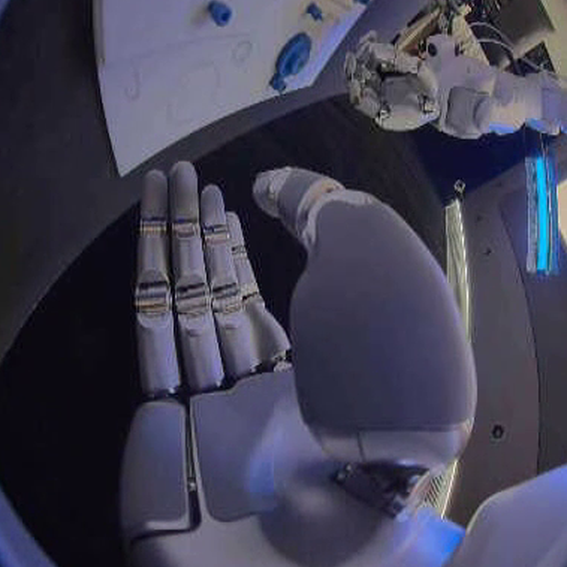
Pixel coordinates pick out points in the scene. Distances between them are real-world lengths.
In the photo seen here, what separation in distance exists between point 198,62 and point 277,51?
0.395ft

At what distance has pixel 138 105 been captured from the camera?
11.4 cm

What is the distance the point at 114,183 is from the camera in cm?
17.7

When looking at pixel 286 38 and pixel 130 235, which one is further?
pixel 130 235

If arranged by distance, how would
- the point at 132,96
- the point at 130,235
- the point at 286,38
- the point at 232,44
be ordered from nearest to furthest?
1. the point at 132,96
2. the point at 232,44
3. the point at 286,38
4. the point at 130,235

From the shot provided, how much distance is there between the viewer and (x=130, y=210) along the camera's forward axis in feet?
0.729

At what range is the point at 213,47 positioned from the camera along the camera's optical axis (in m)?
0.121

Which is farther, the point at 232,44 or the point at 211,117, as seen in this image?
the point at 211,117

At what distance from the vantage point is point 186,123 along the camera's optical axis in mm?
182

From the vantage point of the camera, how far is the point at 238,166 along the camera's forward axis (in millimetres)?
344

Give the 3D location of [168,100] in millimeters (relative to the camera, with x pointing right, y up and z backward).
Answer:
(-109, 130, -136)

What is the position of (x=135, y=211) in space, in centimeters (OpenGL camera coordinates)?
(-20.5, 7.2, -22.7)

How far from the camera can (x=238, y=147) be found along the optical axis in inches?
13.22

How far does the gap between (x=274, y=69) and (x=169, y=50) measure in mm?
173

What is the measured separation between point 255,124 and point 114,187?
0.278m

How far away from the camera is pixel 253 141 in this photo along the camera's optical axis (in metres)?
0.358

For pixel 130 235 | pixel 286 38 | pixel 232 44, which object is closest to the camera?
pixel 232 44

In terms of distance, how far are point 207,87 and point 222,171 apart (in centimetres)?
16.4

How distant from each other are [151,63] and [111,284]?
0.225m

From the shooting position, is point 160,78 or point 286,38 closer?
point 160,78

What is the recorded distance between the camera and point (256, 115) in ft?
1.075

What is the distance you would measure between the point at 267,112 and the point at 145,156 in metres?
0.273

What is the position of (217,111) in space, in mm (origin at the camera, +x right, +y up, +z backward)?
(-86, 171, -209)
